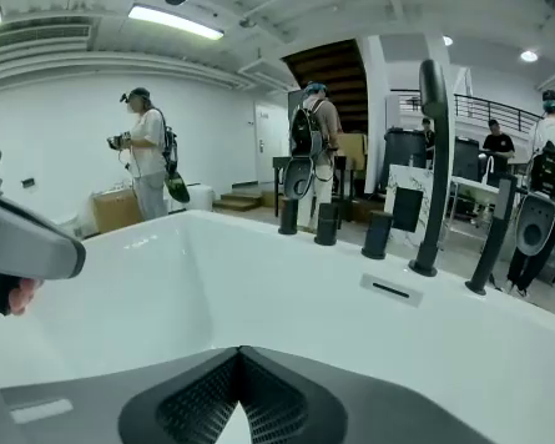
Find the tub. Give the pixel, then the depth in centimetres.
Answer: (156, 277), 54cm
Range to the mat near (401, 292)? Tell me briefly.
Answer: I can't tell, because I don't see any mat.
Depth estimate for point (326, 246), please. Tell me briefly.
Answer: The camera is 39cm from point (326, 246).
